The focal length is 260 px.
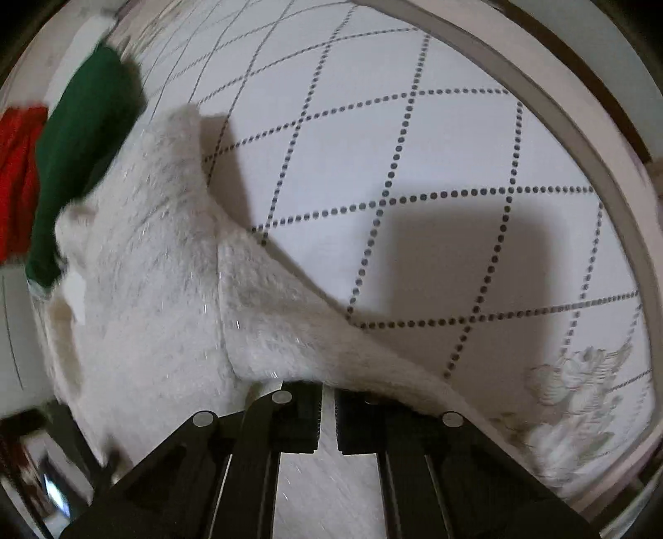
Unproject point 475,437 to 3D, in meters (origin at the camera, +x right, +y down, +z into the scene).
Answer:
(0.040, 0.044, 0.053)

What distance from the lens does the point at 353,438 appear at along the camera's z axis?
62 mm

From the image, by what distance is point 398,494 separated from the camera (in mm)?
38

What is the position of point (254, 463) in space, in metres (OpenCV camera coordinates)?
(-0.019, 0.044, 0.048)

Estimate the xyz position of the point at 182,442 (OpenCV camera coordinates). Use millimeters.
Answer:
(-41, 44, 51)

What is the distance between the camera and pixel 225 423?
0.063 metres

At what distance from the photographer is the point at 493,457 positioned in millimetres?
45

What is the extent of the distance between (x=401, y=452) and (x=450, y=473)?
0.57 inches

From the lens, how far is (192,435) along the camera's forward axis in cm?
5.4

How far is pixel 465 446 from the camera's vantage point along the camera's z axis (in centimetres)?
5.0

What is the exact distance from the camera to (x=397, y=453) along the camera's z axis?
5.1cm

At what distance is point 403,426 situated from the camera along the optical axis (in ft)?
0.201

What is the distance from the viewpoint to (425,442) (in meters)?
0.055
